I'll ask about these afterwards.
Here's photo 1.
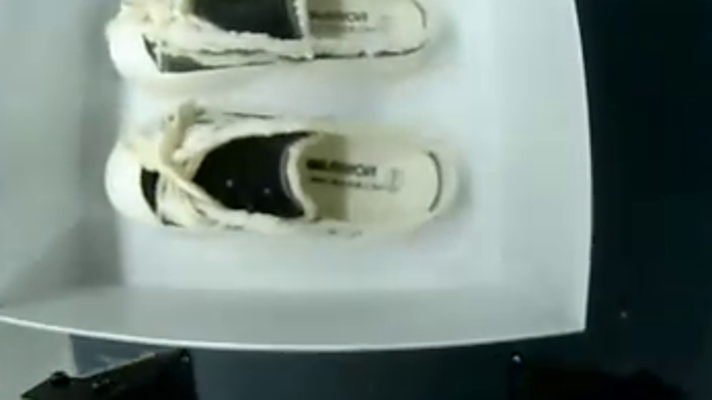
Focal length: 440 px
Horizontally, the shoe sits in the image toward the left.
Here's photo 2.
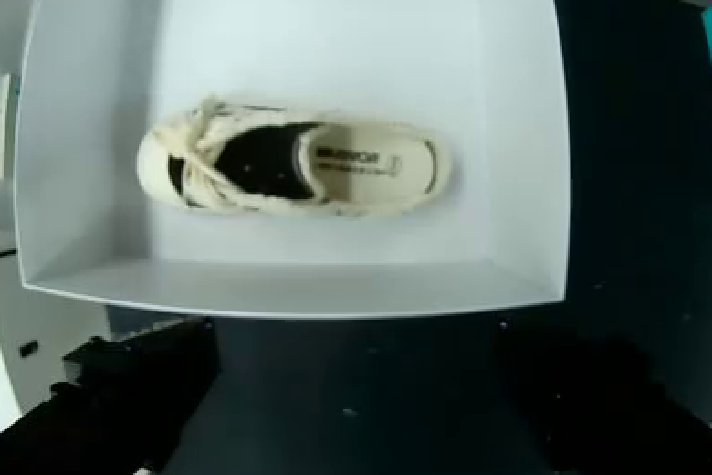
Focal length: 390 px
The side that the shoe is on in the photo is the left.
